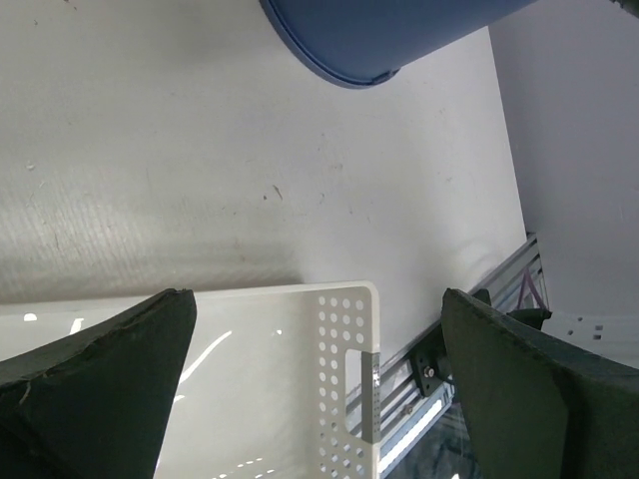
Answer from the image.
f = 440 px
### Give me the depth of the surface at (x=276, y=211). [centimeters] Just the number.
42

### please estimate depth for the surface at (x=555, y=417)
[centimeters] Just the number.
8

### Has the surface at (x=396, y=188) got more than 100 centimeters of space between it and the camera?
No.

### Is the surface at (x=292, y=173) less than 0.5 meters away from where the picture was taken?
Yes.

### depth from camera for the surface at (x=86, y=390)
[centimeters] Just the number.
8

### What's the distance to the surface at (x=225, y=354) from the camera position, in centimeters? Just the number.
37

